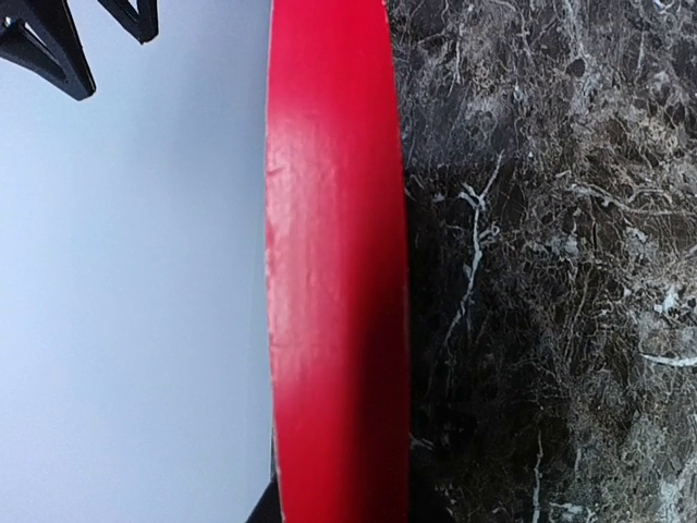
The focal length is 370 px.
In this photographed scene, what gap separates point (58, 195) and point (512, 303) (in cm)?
58.7

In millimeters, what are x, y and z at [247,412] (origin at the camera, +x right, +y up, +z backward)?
(-166, -272, -630)

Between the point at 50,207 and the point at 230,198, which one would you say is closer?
the point at 50,207

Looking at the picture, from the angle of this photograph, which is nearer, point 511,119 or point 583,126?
point 583,126

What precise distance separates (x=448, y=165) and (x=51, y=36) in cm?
31.2

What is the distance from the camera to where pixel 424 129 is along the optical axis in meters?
0.351

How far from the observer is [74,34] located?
118 mm

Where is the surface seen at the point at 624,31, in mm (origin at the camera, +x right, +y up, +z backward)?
(203, 165, -175)

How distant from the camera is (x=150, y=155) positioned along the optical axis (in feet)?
1.662

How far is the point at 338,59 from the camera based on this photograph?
6.6cm

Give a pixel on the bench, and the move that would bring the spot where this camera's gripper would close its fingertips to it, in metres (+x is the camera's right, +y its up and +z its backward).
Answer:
(545,272), offset (0.146, 0.047, -0.150)

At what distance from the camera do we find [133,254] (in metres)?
0.509

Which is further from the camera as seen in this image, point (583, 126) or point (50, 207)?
point (50, 207)

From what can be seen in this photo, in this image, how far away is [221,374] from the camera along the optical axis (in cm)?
60.0

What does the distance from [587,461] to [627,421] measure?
0.043 metres

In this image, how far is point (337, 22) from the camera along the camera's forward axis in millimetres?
68

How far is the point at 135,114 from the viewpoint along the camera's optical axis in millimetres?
484
